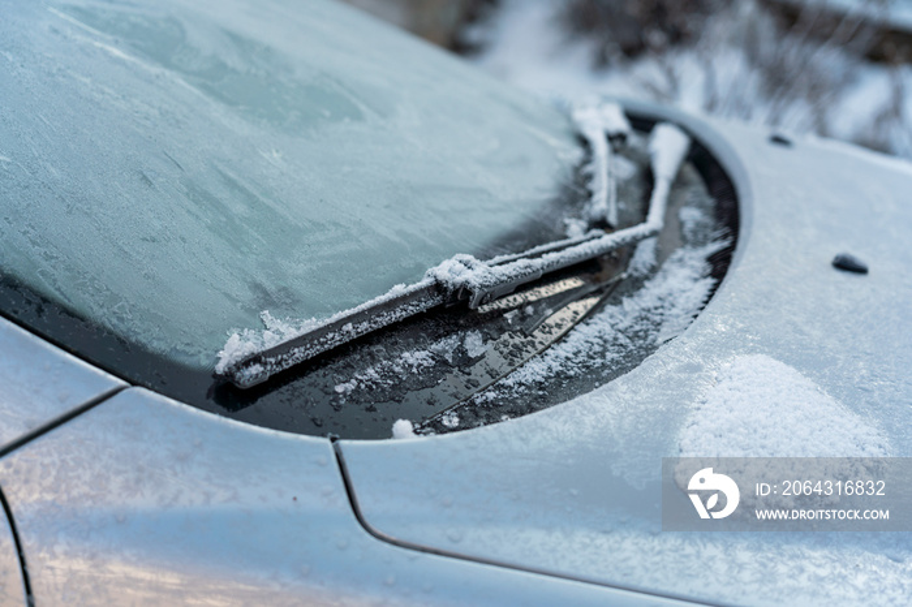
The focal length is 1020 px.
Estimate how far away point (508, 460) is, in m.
1.038
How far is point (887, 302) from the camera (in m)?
1.362
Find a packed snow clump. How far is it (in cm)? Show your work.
Location: (775, 417)
Opposite edges: (697, 409), (885, 438)
Span in pixels = √((885 − 697)² + (438 − 409)²) = 190 px
Actual span ≈ 21.0 cm
Distance from the camera = focal length × actual span / span in pixels = 1020 × 21.0 / 190 = 112.7 cm
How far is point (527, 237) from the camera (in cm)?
137.5
